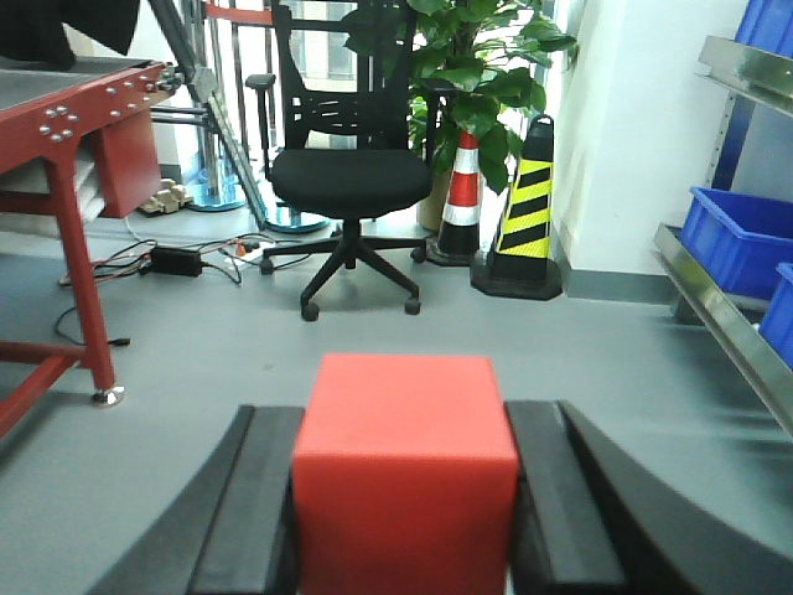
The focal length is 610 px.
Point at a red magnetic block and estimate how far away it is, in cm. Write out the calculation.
Pixel: (405, 467)
Endpoints: (294, 474), (516, 474)
Size in the image = 516 - 294 = 222 px
Real size: about 3.0 cm
Depth = focal length * real size / size in the image = 610 * 3.0 / 222 = 8.2 cm
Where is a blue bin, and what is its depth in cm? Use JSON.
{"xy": [739, 234], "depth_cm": 146.6}
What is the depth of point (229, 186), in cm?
294.8
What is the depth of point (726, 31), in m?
1.749
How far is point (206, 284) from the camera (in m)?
2.193
